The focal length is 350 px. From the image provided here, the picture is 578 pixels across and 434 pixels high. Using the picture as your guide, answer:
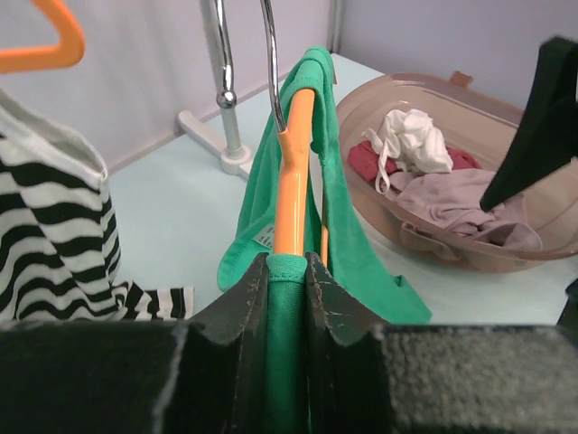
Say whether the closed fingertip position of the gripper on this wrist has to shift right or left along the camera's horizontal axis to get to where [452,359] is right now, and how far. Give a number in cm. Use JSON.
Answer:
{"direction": "right", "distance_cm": 1.7}

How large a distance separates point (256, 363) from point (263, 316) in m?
0.02

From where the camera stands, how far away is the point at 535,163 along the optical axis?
0.26 m

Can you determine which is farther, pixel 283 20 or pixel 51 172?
pixel 283 20

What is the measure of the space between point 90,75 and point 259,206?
528 mm

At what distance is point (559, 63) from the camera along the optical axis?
221 millimetres

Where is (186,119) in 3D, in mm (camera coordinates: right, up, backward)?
(-217, 205, -723)

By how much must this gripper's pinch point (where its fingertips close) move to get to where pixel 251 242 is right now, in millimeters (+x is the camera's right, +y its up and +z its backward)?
(-21, 5, -47)

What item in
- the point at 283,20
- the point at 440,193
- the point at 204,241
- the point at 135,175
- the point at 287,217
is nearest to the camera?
the point at 287,217

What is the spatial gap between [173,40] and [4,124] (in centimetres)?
49.9

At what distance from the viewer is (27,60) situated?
199mm

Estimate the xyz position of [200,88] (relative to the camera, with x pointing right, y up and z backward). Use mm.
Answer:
(-193, 278, -743)

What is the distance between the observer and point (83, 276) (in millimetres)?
324

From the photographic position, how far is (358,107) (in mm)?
634

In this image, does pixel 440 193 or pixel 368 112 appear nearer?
pixel 440 193

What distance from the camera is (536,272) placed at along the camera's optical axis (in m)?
0.52

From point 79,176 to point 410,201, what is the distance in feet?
1.44

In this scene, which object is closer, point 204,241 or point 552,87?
point 552,87

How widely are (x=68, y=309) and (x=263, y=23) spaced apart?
0.68 metres

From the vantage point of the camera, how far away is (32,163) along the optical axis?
24.2 centimetres

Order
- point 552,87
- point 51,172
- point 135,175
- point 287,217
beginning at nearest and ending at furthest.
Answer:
point 287,217, point 552,87, point 51,172, point 135,175

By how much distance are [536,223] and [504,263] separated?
15.4 cm

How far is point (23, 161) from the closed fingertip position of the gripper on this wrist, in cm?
21.2

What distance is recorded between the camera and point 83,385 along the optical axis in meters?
0.03

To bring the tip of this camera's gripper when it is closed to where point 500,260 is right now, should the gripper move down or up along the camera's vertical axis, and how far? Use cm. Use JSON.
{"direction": "down", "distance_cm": 3.4}

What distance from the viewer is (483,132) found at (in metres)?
0.64

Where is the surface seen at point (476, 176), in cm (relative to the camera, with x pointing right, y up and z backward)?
(27.8, 6.5, -52.8)
